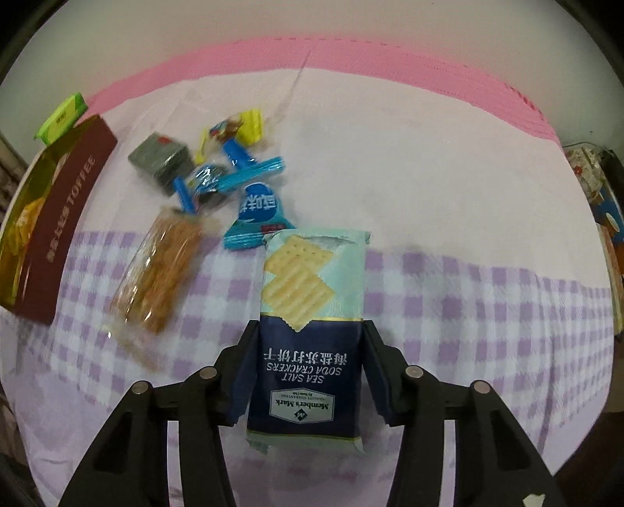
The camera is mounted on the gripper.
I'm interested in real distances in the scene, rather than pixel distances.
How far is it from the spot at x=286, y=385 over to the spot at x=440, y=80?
40 cm.
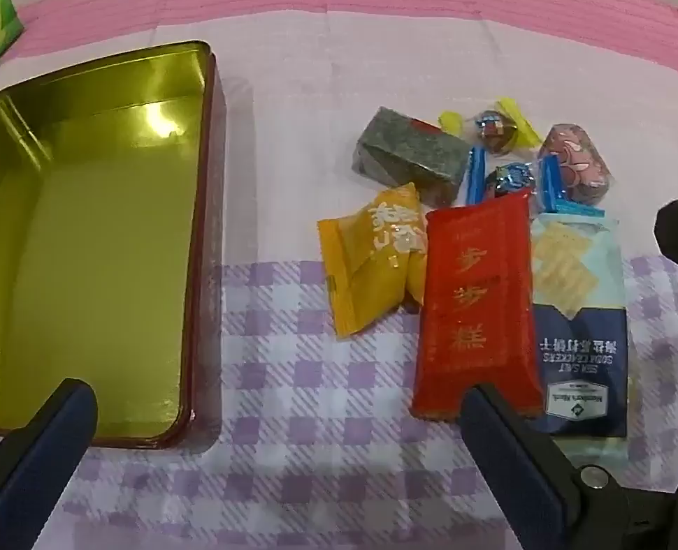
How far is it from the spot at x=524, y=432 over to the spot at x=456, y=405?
9 cm.
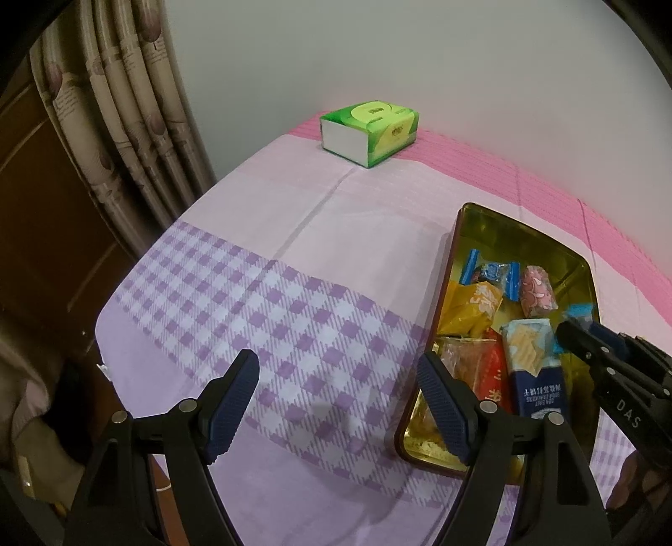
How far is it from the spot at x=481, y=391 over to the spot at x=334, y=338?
12 cm.
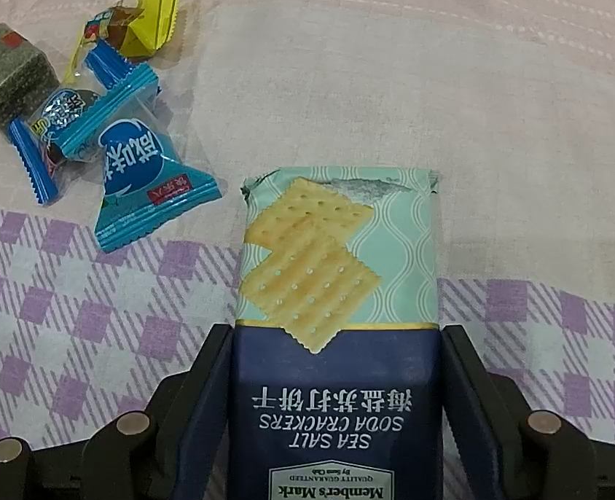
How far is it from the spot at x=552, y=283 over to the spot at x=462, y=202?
4 cm.
